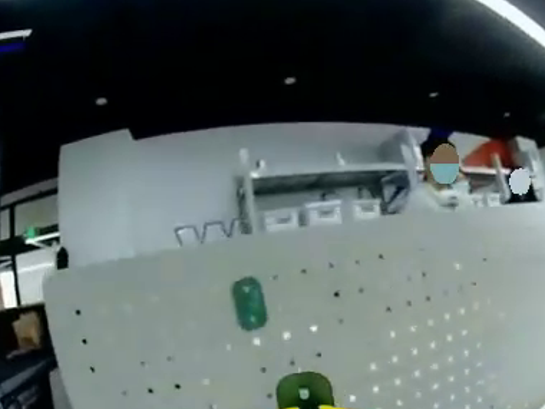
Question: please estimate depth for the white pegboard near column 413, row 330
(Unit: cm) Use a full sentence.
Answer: The camera sees the white pegboard near column 413, row 330 at a depth of 26.3 centimeters.

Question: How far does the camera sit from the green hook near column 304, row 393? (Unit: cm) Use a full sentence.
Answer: In this image, the depth of the green hook near column 304, row 393 is roughly 10.1 centimeters.

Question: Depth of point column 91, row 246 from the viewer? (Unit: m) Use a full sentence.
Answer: Measured from the camera, point column 91, row 246 is 2.348 meters away.

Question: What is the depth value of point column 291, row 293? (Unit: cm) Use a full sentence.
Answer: The distance from the camera to point column 291, row 293 is 25.2 centimeters.

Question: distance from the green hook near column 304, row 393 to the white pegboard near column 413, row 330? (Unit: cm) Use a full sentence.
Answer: From the green hook near column 304, row 393 to the white pegboard near column 413, row 330 it is 21.4 centimeters.

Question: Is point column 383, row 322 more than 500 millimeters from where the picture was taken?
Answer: no

